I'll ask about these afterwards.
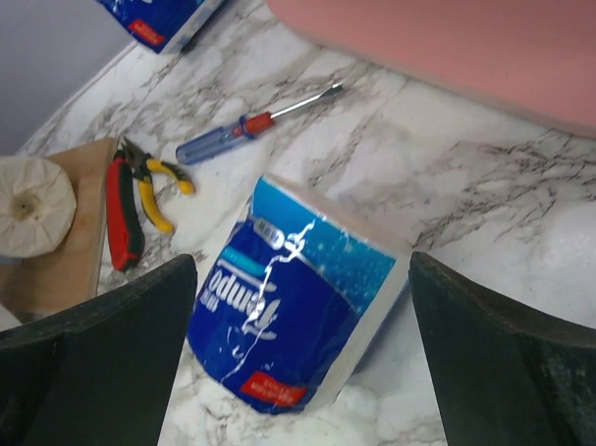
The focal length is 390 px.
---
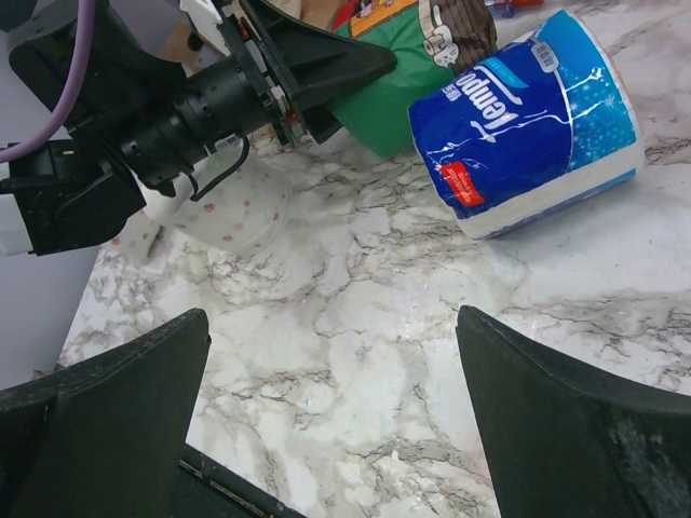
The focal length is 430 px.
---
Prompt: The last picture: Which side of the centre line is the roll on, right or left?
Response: right

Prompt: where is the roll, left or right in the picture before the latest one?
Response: left

